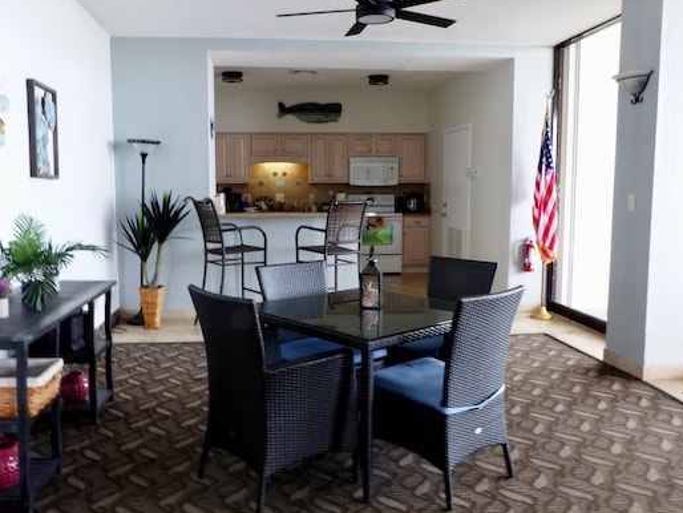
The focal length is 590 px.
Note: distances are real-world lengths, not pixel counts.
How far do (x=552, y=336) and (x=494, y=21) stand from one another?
2.67 metres

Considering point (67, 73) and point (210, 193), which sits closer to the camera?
point (67, 73)

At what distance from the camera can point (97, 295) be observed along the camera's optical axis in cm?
293

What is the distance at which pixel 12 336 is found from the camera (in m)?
2.07

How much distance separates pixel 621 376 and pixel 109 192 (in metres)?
4.30

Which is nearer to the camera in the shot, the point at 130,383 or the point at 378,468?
the point at 378,468

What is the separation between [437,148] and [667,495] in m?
6.46

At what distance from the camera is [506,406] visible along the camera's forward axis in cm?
342

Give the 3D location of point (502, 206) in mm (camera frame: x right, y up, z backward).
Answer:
(1641, 509, -6053)

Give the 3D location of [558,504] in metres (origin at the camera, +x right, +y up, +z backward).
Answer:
(0.86, -0.98, -2.37)

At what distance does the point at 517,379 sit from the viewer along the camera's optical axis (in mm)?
3910

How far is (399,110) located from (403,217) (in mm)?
1610

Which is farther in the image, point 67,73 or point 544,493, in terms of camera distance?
point 67,73

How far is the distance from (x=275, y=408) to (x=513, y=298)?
3.34 ft

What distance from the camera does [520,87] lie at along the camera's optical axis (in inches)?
226

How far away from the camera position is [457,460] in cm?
231

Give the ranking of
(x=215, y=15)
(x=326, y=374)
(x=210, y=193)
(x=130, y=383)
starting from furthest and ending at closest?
(x=210, y=193), (x=215, y=15), (x=130, y=383), (x=326, y=374)

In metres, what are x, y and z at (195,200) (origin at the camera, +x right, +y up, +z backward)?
(-1.32, 0.51, -5.28)

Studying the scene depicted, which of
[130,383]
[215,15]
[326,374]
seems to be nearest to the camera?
[326,374]

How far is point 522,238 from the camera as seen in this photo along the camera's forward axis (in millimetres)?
5882

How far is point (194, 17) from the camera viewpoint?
15.2ft

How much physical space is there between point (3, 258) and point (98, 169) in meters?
2.29

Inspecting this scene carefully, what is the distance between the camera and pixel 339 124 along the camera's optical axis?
881 cm
